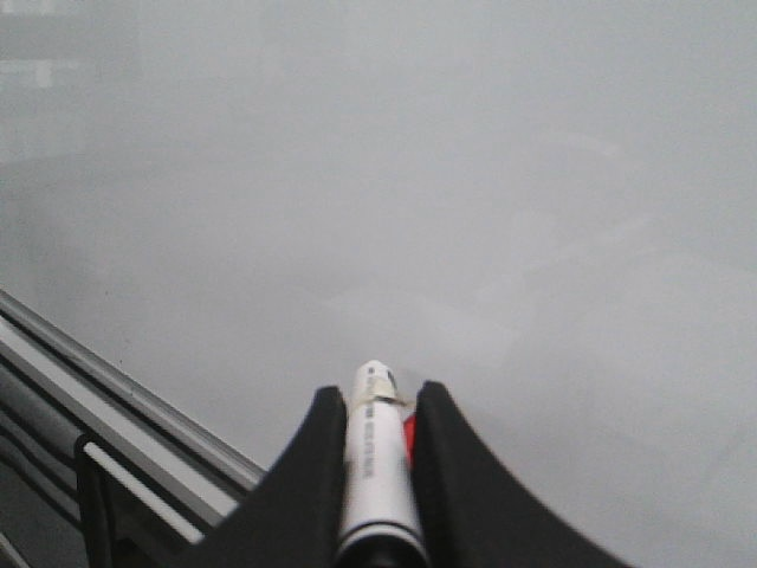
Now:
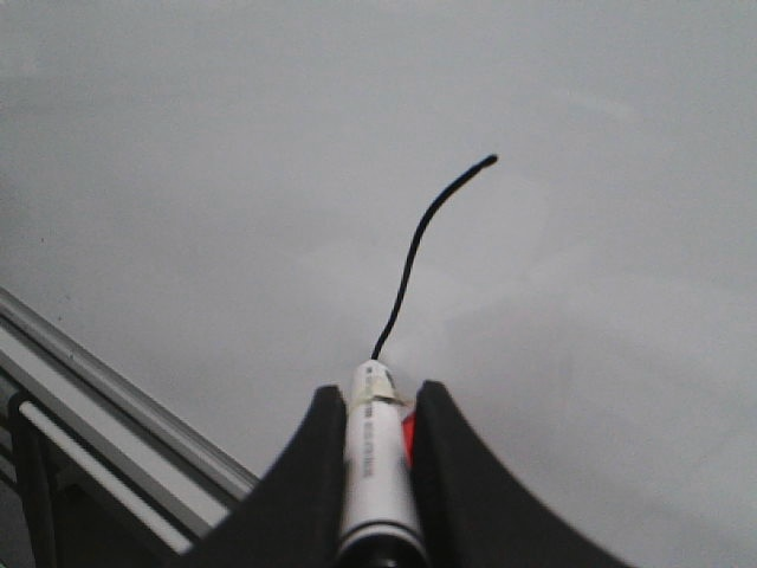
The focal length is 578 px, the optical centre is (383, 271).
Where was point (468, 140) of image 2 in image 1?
[462, 194]
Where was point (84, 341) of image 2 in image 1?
[143, 381]
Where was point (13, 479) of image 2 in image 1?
[77, 518]
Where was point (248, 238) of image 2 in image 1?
[285, 283]
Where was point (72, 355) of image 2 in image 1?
[133, 395]
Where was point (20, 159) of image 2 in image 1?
[88, 224]
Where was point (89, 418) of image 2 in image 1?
[147, 452]
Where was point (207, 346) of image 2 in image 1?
[252, 379]
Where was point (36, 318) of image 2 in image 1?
[100, 363]
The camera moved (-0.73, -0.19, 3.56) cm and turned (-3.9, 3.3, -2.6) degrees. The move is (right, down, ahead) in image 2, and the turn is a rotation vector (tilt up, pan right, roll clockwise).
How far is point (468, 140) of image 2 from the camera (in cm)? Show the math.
In image 1: (462, 194)
Lens distortion: small
Corrected for the turn = (462, 194) rotated by (3.9, -3.3, 2.6) degrees = (433, 157)
Disparity in x = 433 - 468 = -35 px
Pixels from centre = 433 - 383 = 50 px
Depth = (focal length * move right - pixels from centre * move ahead) / disparity = (578 * (-0.73) - 50 * 3.56) / (-35) = (-421.94 - 178) / (-35) = -599.94 / (-35) = 17.1 cm
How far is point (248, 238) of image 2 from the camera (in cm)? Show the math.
In image 1: (285, 283)
Lens distortion: small
Corrected for the turn = (285, 283) rotated by (3.9, -3.3, 2.6) degrees = (251, 238)
Disparity in x = 251 - 248 = 3 px, too small to triangulate
Estimated depth: about 23.7 cm
